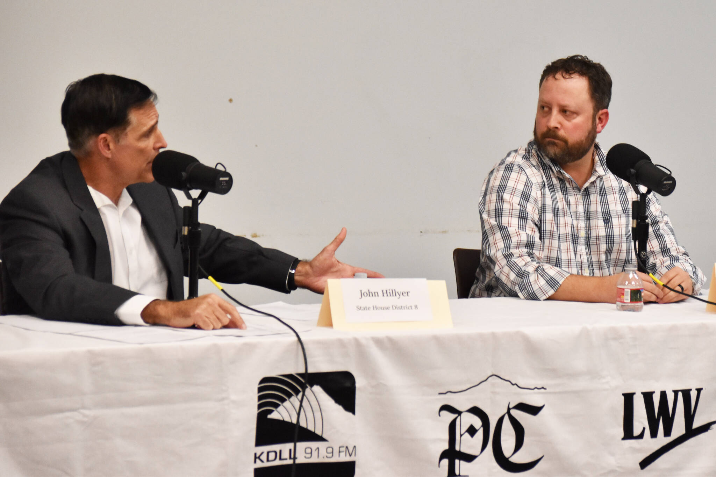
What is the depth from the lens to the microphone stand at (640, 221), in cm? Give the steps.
Edge pixels: (635, 171), (641, 271)
Real size across the line of sight: about 21.7 cm
Size in pixels = sqrt((641 - 635)^2 + (271 - 171)^2) = 100 px
Focal length: about 2180 px
Depth = focal length * real size / size in pixels = 2180 * 21.7 / 100 = 473.1 cm
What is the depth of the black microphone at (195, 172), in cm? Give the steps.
Edge pixels: (152, 163), (231, 186)
Real size across the line of sight: about 17.0 cm
Size in pixels = sqrt((231 - 152)^2 + (186 - 163)^2) = 82 px
Depth = focal length * real size / size in pixels = 2180 * 17.0 / 82 = 452.0 cm
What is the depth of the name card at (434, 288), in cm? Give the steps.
Edge pixels: (320, 306), (449, 307)
Real size across the line of sight: about 26.2 cm
Size in pixels = sqrt((449 - 320)^2 + (307 - 306)^2) = 129 px
Depth = focal length * real size / size in pixels = 2180 * 26.2 / 129 = 442.8 cm
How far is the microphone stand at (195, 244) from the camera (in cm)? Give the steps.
Edge pixels: (189, 191), (189, 299)
Real size across the line of sight: about 22.1 cm
Size in pixels = 299 - 191 = 108 px
Depth = focal length * real size / size in pixels = 2180 * 22.1 / 108 = 446.1 cm
